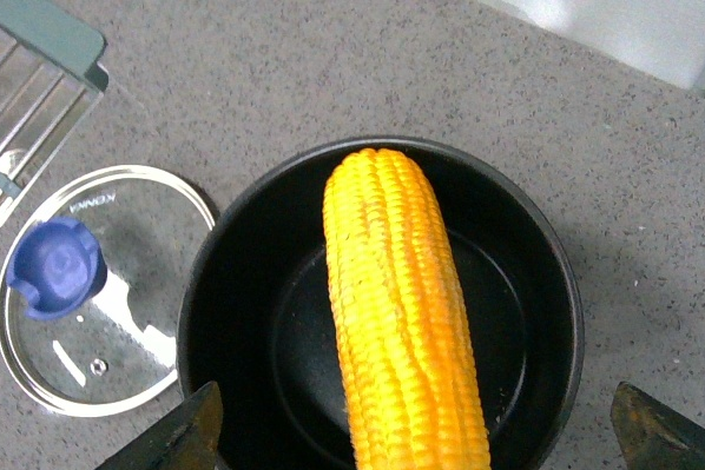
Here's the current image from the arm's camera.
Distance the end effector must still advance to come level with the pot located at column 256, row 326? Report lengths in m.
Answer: 0.146 m from the fingertips.
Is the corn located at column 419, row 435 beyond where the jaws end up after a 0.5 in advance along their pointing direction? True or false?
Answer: True
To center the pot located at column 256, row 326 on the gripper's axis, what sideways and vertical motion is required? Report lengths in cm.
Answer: The gripper should go 7.3 cm to the left and 8.4 cm down.
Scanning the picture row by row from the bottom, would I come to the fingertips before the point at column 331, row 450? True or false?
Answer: False.
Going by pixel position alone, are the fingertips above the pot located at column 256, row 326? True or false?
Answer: False.
